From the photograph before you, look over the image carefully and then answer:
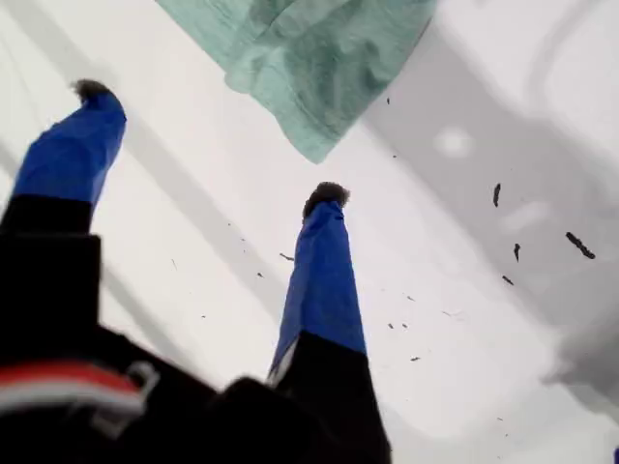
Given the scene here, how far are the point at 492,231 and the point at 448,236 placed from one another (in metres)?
0.020

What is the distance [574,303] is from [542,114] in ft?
0.293

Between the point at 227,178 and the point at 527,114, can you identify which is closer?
the point at 527,114

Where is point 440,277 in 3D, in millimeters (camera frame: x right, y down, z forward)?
(67, 22, 237)

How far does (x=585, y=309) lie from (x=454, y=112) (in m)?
0.105

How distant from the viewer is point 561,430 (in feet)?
0.840

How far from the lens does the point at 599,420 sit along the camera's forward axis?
24.0cm

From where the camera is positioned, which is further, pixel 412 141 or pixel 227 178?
pixel 227 178

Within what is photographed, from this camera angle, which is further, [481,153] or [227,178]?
[227,178]

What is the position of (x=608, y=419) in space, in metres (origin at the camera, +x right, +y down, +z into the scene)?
(0.150, 0.092, 0.237)

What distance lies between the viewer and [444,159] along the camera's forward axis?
0.657 ft

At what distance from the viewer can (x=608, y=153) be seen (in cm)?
16.6

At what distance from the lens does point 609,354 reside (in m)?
0.216

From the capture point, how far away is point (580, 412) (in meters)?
0.243

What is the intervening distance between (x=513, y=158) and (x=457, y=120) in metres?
0.026

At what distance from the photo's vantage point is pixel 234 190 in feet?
0.939

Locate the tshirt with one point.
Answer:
(319,58)

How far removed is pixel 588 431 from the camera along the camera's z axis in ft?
0.811
